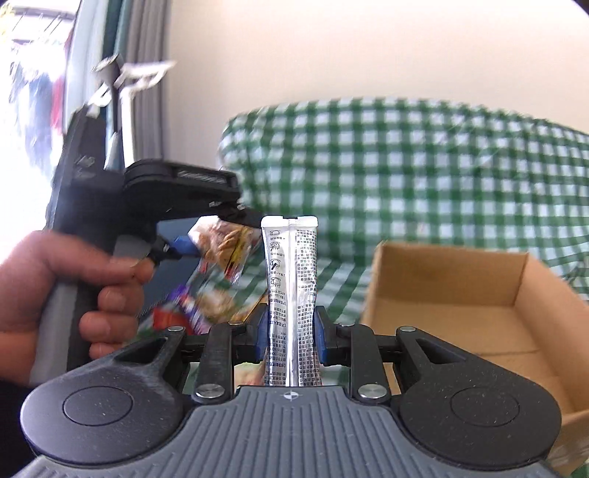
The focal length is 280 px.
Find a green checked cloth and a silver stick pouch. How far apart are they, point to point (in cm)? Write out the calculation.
Green checked cloth: pixel (432, 171), depth ~ 59.5 cm
Silver stick pouch: pixel (289, 239), depth ~ 12.8 cm
Difference in the image plane ~ 39.2 cm
Depth difference = 59.5 - 12.8 = 46.7 cm
Straight-line distance = sqrt(difference in the image plane**2 + depth difference**2) = sqrt(39.2**2 + 46.7**2) = 61.0 cm
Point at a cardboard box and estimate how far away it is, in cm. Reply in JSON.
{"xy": [500, 306], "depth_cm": 38.2}
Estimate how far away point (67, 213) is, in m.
0.123
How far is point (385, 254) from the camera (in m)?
0.425
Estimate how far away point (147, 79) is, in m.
0.653
